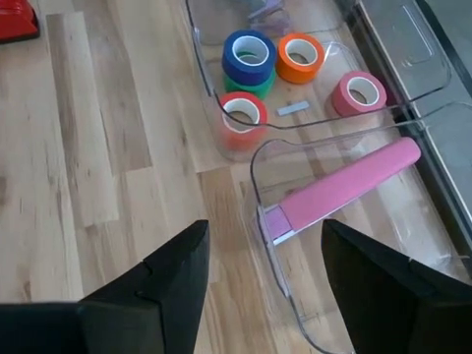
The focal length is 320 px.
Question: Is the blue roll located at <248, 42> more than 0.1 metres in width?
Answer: no

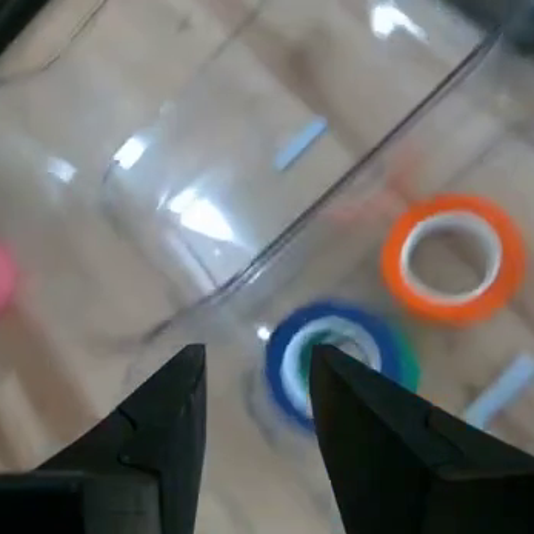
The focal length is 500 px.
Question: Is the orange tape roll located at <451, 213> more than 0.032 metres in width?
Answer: yes

